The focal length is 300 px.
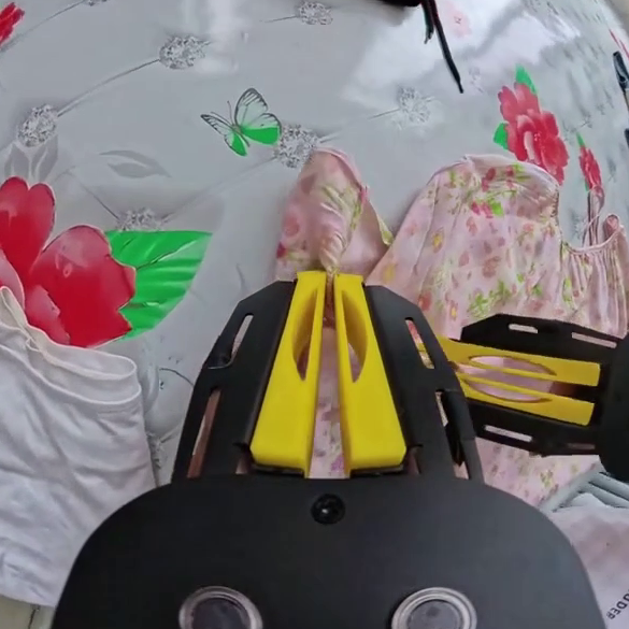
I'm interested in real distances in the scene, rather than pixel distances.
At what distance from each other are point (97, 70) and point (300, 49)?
0.543ft

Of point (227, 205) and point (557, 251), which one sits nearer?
point (227, 205)

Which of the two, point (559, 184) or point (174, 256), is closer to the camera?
point (174, 256)

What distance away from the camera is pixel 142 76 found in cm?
15.6

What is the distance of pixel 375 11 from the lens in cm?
19.9

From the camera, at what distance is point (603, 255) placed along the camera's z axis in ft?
1.05

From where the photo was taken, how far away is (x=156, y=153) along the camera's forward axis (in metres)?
0.17

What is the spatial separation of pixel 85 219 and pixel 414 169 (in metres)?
0.26

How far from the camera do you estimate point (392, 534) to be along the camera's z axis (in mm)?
46

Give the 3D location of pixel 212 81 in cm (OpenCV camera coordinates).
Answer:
(-7.9, -16.7, 17.2)

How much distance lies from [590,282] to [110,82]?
1.905ft

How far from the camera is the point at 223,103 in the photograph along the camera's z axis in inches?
6.97

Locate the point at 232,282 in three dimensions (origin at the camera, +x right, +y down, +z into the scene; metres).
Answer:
(-0.054, -0.021, 0.196)

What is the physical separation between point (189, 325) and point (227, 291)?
0.03m

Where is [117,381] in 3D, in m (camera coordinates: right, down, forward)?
(-0.111, 0.040, 0.150)

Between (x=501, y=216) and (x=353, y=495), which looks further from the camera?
(x=501, y=216)

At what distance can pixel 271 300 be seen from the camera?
104 millimetres

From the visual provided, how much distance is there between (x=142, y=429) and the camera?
0.566ft

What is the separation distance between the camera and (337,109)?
20.2cm

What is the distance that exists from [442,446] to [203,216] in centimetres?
18.5

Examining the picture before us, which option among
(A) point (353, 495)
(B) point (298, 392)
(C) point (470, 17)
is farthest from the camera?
(C) point (470, 17)

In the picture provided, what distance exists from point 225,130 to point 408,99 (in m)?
0.17

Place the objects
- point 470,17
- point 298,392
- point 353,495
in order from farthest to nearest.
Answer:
point 470,17, point 298,392, point 353,495
